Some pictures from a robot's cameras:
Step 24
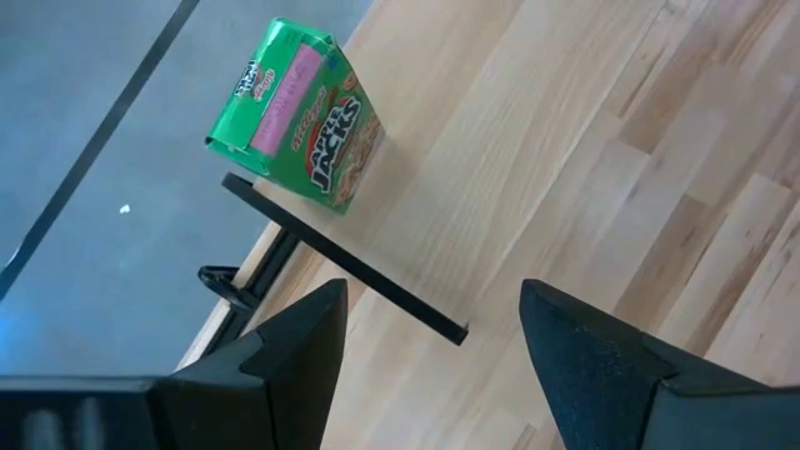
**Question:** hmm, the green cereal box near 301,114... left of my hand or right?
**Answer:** Left.

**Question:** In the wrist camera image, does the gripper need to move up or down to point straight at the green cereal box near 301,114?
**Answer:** Up.

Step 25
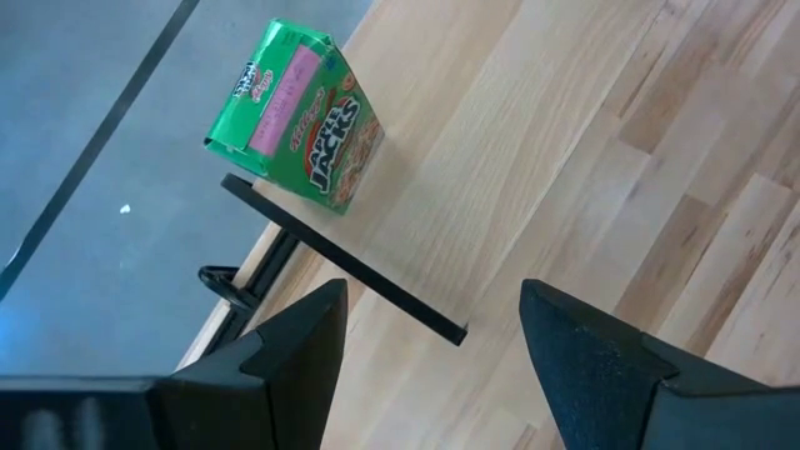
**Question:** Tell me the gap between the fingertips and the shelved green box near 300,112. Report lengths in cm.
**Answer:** ~13.1 cm.

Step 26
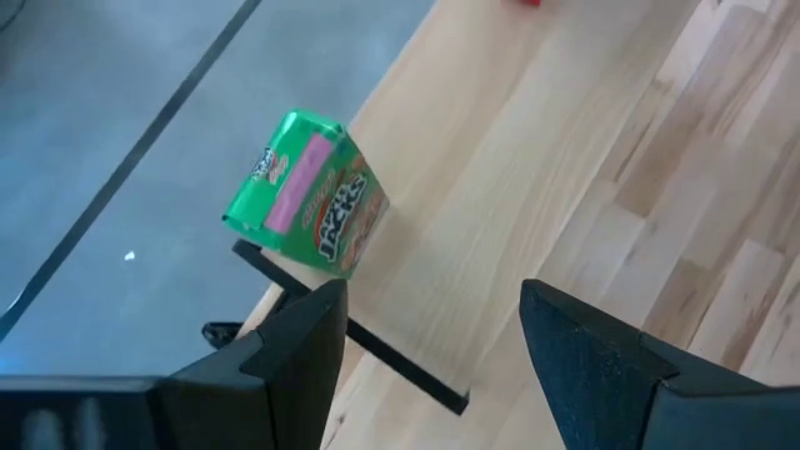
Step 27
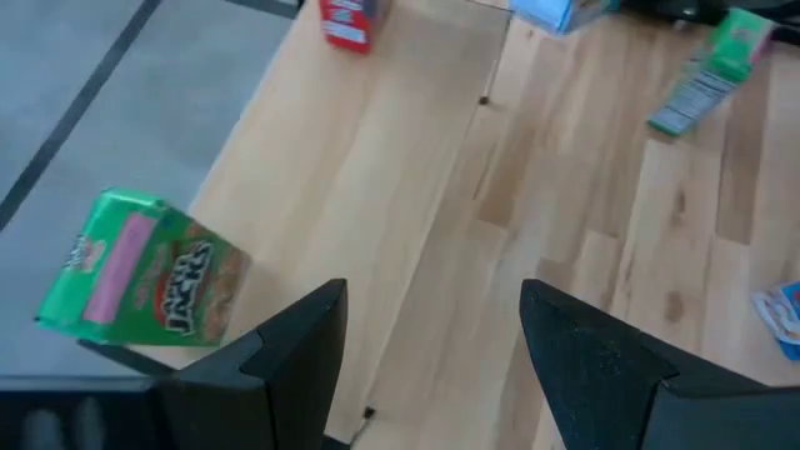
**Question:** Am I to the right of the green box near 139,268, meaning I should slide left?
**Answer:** Yep.

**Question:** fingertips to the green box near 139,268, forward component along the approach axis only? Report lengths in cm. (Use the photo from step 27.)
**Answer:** ~8.7 cm.

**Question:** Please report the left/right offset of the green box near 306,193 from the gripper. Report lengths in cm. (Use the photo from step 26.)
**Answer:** 6.0 cm to the left.

